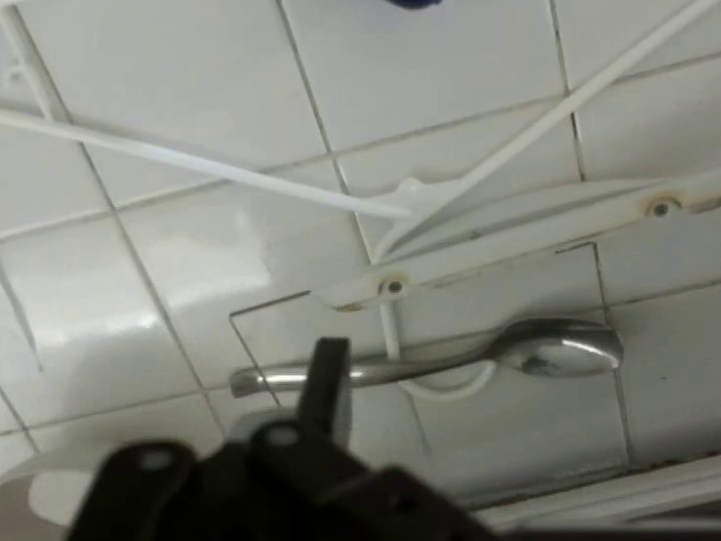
| sensor-to-pixel (640, 104) distance | 0.316 m |
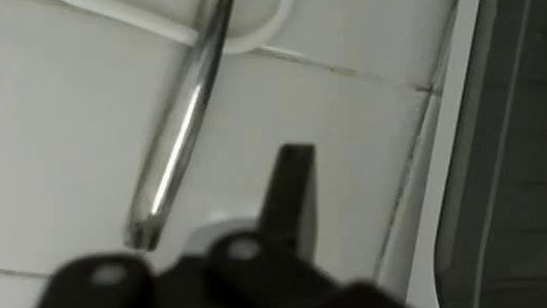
| sensor-to-pixel (48, 93) distance | 0.315 m |
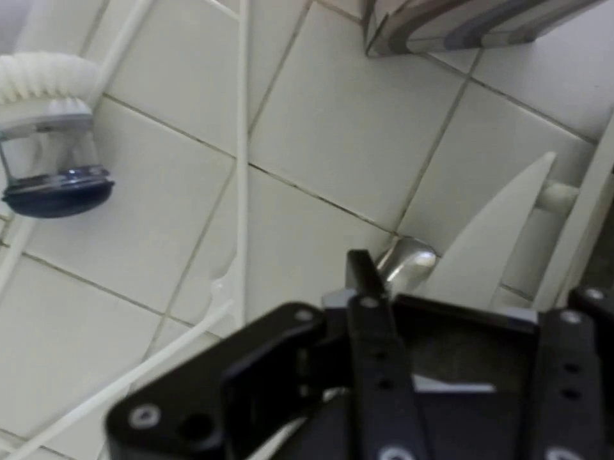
| sensor-to-pixel (171, 326) distance | 0.300 m |
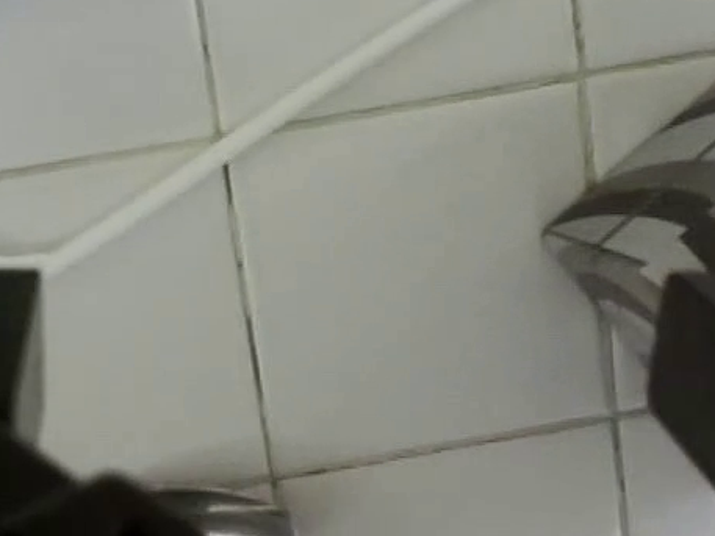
| sensor-to-tiled counter seen at (416, 244) distance | 0.367 m |
